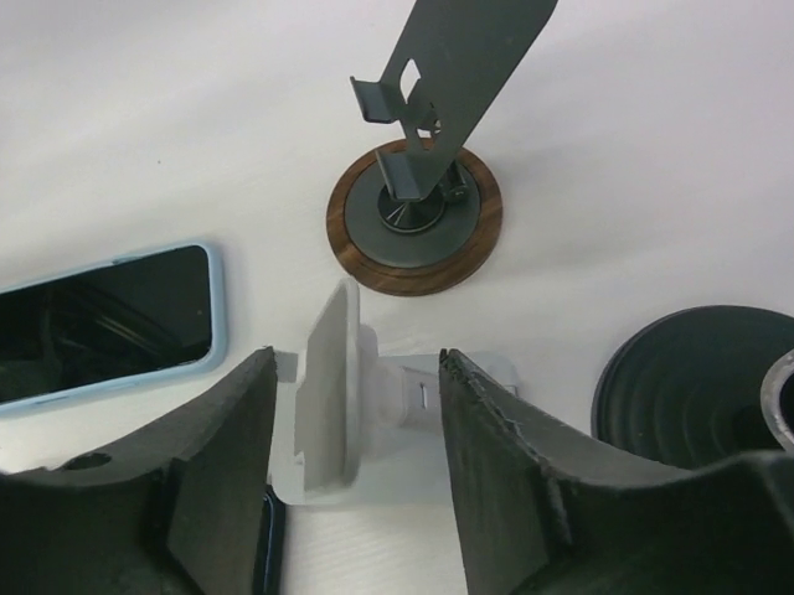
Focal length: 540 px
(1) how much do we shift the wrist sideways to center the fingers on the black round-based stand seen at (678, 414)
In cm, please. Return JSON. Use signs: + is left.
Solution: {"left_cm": -12.9}
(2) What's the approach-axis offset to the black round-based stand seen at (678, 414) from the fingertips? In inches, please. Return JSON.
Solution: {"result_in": 0.7}
